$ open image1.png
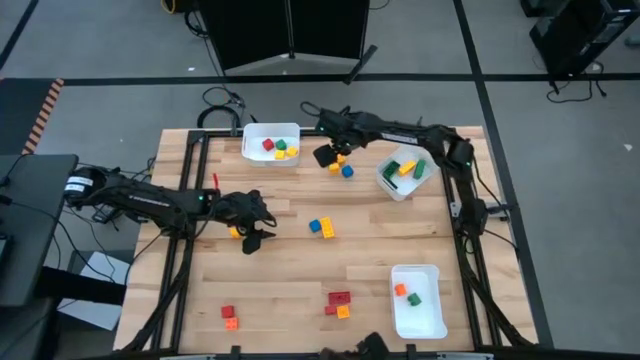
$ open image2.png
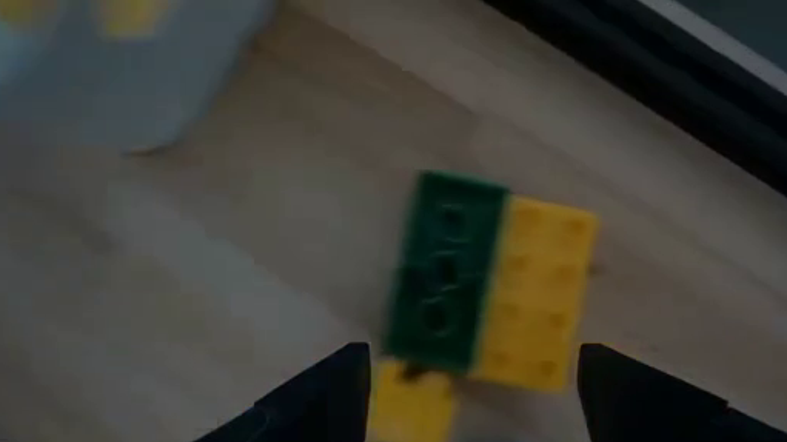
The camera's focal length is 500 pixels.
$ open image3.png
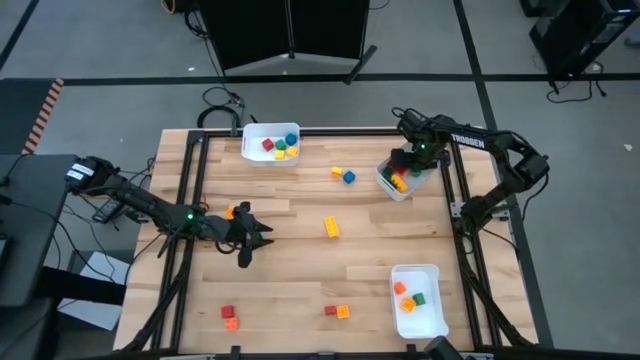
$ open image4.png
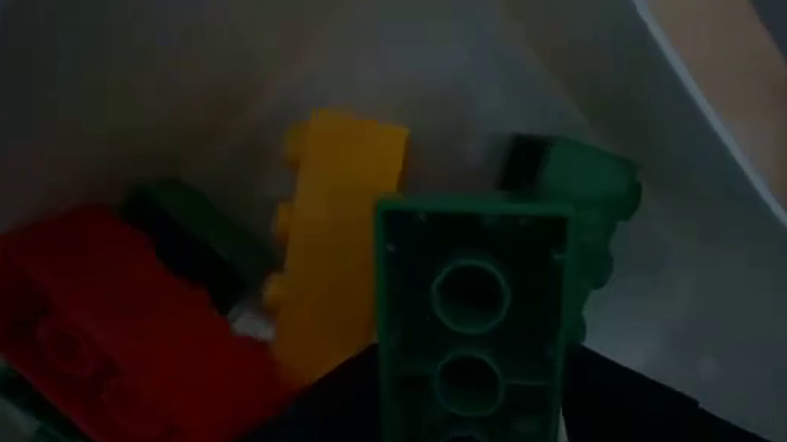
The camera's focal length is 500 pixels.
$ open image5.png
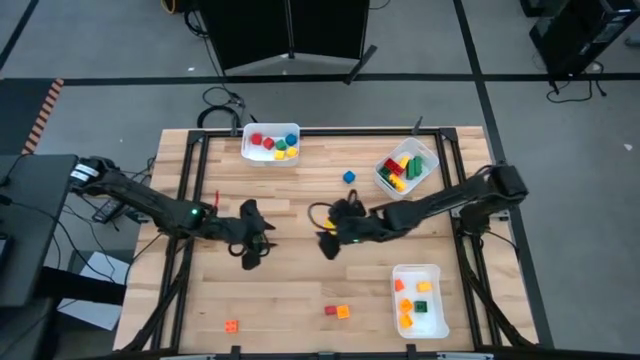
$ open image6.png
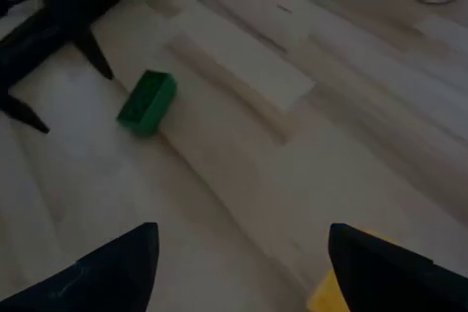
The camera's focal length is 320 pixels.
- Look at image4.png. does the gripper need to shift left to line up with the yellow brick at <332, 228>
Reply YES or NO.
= YES.
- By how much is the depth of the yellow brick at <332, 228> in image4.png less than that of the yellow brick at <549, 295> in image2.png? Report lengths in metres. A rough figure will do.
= 0.07
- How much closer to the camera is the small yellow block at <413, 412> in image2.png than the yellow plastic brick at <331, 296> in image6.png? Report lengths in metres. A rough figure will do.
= 0.04
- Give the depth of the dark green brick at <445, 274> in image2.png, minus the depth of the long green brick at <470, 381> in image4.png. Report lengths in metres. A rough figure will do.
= 0.08
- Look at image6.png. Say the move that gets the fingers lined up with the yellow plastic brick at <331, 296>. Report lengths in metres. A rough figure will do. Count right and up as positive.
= 0.06, -0.08
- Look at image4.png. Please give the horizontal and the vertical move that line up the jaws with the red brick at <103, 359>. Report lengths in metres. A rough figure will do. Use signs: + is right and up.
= -0.07, 0.01
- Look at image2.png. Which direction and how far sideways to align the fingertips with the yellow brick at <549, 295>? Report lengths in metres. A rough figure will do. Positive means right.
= 0.03
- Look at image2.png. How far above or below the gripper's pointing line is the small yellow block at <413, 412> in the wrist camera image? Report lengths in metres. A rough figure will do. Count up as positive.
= -0.04
